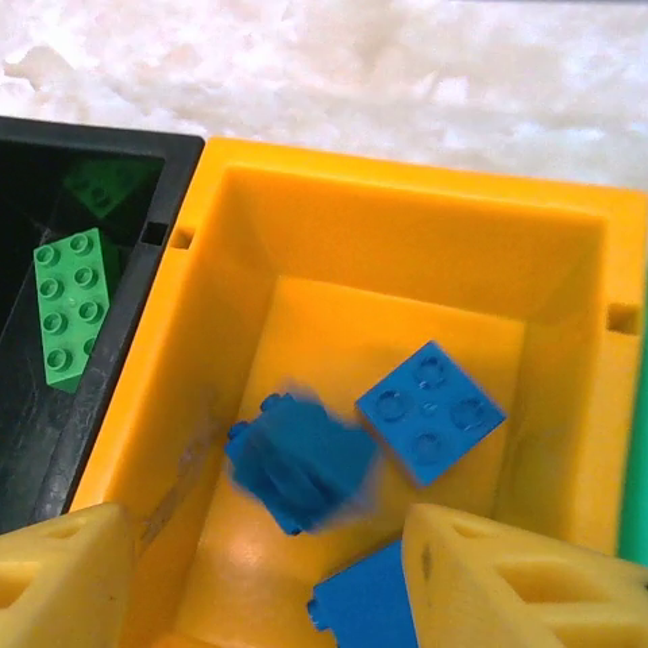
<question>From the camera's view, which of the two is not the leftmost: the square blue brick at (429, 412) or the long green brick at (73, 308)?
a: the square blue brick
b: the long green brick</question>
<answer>a</answer>
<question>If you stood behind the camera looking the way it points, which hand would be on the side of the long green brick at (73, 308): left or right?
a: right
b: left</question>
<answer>b</answer>
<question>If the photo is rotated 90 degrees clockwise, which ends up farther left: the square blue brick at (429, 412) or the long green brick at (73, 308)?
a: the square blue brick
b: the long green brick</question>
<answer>a</answer>
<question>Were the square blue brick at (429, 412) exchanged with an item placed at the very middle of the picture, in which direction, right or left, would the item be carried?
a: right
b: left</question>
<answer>a</answer>
